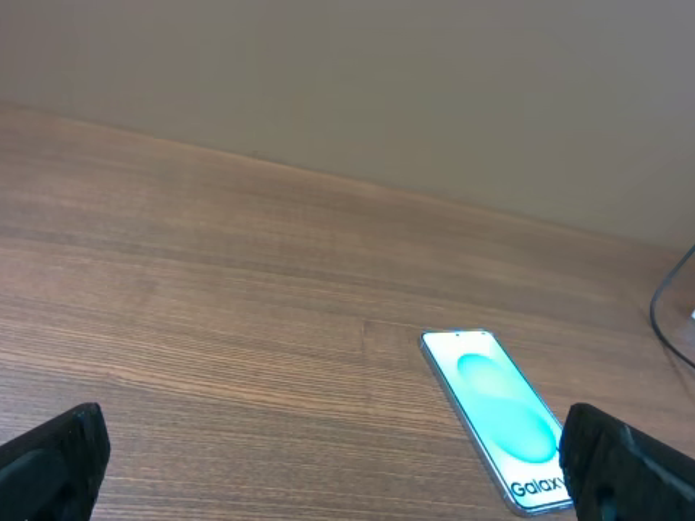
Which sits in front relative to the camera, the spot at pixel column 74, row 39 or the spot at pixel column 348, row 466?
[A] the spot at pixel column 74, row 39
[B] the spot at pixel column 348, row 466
[B]
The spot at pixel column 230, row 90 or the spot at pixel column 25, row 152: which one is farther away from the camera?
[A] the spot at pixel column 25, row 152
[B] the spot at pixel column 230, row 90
[B]
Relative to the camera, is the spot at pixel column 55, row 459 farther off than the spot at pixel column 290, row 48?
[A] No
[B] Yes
[A]
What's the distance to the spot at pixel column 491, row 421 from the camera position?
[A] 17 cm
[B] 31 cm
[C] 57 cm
[B]
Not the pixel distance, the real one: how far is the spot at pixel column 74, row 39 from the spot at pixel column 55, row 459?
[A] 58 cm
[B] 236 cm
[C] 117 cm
[A]
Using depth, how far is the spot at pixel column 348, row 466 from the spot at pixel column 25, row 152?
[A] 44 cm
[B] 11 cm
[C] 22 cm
[A]
